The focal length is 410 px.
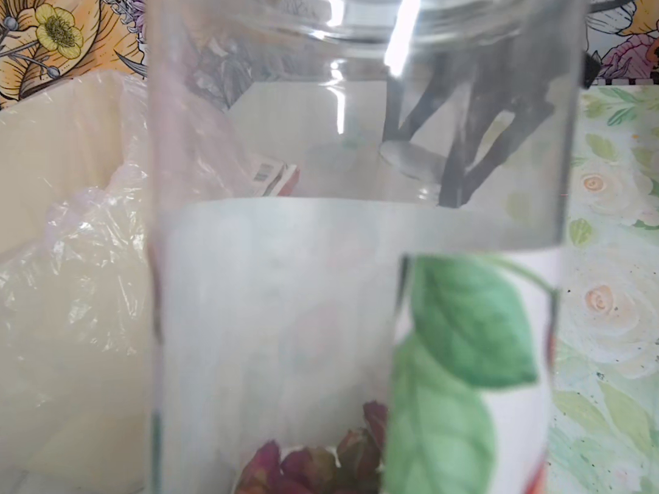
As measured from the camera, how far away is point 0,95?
19.67 inches

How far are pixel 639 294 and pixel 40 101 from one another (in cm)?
55.1

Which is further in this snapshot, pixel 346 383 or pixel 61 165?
pixel 61 165

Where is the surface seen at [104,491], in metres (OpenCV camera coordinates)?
(-0.190, 0.194, 0.375)

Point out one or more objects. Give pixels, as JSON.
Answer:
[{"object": "dried buds", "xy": [296, 490]}]

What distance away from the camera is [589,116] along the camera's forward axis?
0.537 metres

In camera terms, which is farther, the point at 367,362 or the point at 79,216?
the point at 79,216

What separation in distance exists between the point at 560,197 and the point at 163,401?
0.474 metres

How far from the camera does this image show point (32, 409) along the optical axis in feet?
0.739

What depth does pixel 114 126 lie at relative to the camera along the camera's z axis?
35.3 centimetres

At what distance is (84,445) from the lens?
306 mm

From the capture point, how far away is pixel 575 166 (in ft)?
1.608

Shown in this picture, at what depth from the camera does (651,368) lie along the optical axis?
1.117 feet

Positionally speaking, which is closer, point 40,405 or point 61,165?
point 40,405

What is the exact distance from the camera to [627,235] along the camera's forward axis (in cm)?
41.8

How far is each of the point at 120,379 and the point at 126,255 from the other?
67mm

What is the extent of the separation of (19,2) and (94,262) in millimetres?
499

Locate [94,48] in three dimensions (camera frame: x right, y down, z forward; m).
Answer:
(-0.338, -0.270, 0.586)
